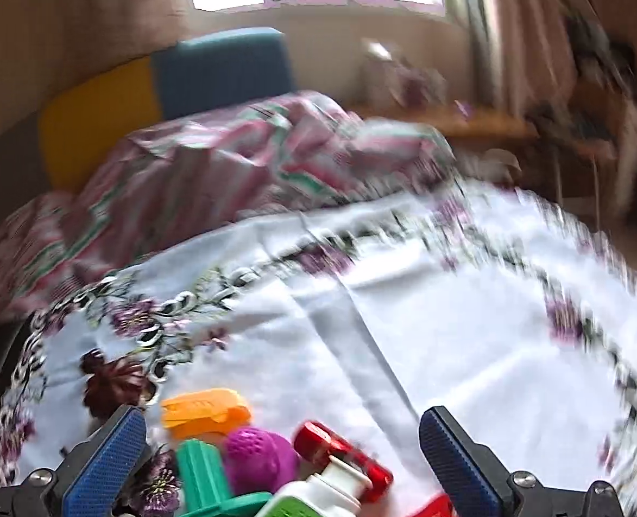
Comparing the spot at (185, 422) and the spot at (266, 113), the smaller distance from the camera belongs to the spot at (185, 422).
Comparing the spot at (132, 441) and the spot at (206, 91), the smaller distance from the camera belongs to the spot at (132, 441).
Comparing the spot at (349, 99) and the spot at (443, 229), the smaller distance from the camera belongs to the spot at (443, 229).
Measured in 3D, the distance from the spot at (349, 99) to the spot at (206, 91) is 58.5 centimeters.
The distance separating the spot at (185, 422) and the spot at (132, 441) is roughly 14.9 centimeters.
